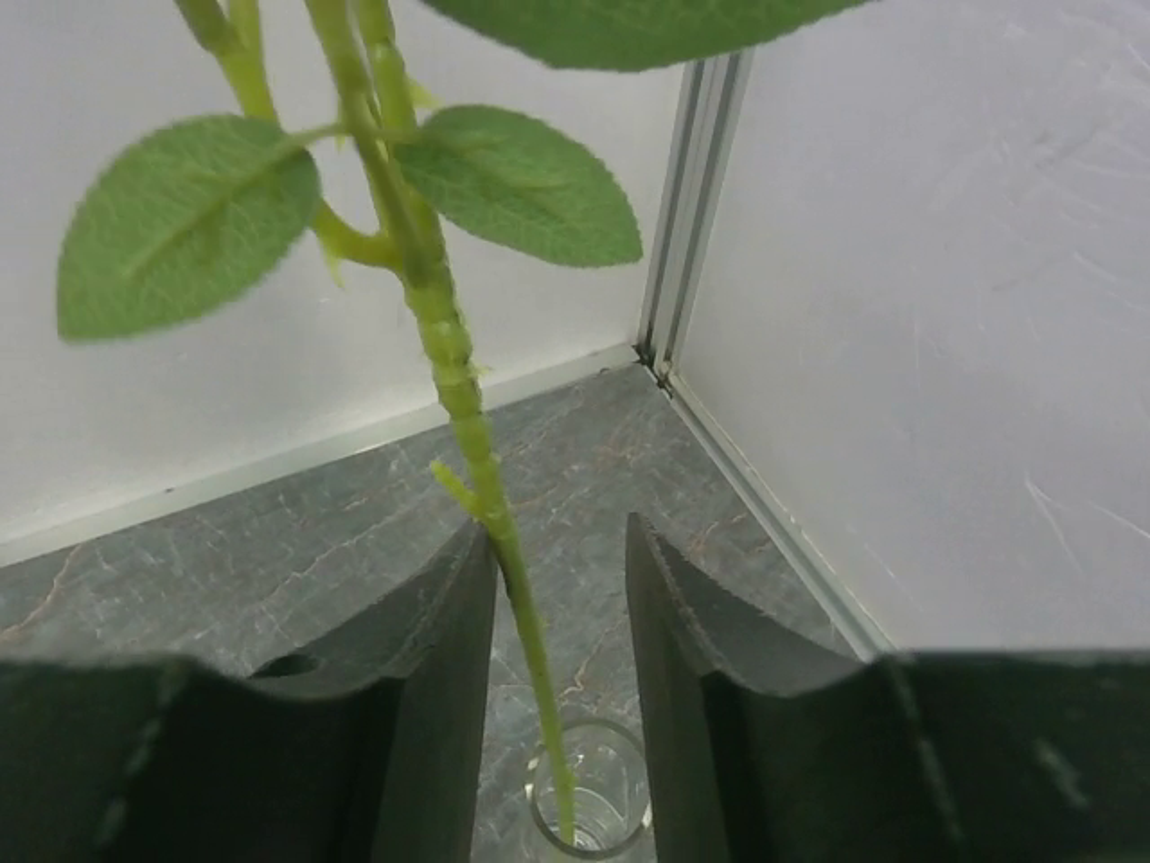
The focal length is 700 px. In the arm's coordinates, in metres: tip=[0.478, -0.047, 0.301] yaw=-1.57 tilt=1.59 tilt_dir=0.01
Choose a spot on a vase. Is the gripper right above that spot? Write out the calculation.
Vase: pixel (604, 754)
Spot straight below the gripper: (546, 839)
Gap right in the image ~ 0.031 m
Gap up in the image ~ 0.043 m
Image right, in the arm's axes = (cos(yaw), sin(yaw)) = (cos(-1.57), sin(-1.57)) = (0.001, -1.000)
Image up, in the arm's axes = (-sin(yaw), cos(yaw)) = (1.000, 0.001)
Move = gap right * image right + gap up * image up = 0.031 * (0.001, -1.000) + 0.043 * (1.000, 0.001) = (0.043, -0.031) m
Goal = tip + move = (0.478, -0.047) + (0.043, -0.031) = (0.521, -0.078) m
Distance to move = sqrt(0.043**2 + (-0.031)**2) = 0.053 m
Lined up (within 0.02 m)? 0.053 >= 0.02, so no
